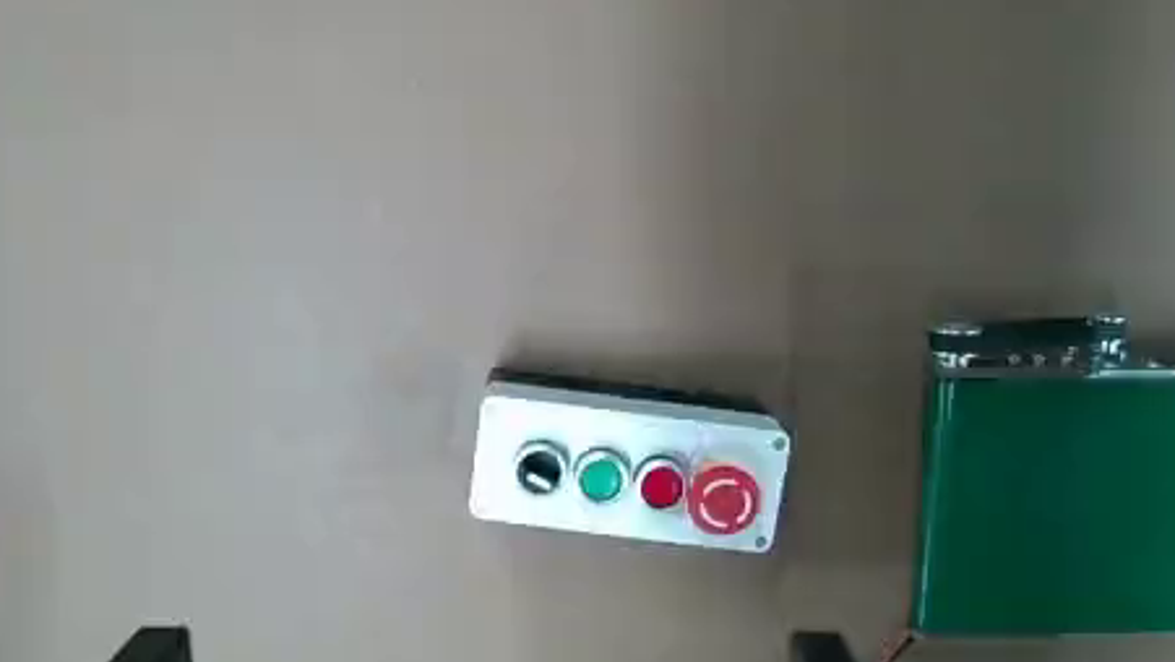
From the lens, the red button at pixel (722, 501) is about 54 cm away.
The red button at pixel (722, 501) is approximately 4 cm in width.
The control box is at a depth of 54 cm.
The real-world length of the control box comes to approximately 17 cm.
